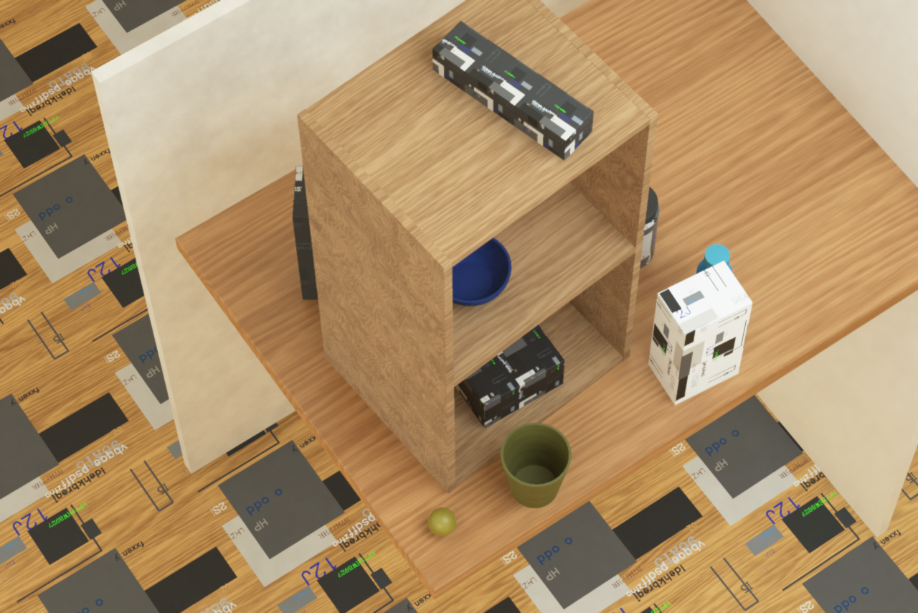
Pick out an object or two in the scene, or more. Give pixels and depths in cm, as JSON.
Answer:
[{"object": "cup", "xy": [535, 463], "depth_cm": 297.7}, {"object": "box", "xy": [699, 332], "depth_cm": 287.9}]

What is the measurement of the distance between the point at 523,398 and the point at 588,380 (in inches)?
3.54

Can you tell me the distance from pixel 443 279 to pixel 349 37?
81.7 centimetres

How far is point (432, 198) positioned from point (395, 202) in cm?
3.7

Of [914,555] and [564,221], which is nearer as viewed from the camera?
[564,221]

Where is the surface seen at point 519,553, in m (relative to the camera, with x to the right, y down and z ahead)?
(0.095, 0.386, 3.892)

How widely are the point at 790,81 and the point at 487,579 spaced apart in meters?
1.026

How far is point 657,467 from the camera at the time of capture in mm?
3962

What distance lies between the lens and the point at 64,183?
13.861 ft

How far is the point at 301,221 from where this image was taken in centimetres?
292.9

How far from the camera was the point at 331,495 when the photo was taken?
394.2 centimetres

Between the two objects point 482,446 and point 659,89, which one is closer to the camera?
point 482,446

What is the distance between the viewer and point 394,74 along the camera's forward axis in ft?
8.554

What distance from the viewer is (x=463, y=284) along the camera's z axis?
9.135ft

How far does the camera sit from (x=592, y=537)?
390.5 cm

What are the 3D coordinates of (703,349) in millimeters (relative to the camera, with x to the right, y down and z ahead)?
(288, 50, 2926)

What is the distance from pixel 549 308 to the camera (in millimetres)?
2774

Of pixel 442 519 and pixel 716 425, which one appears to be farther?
pixel 716 425
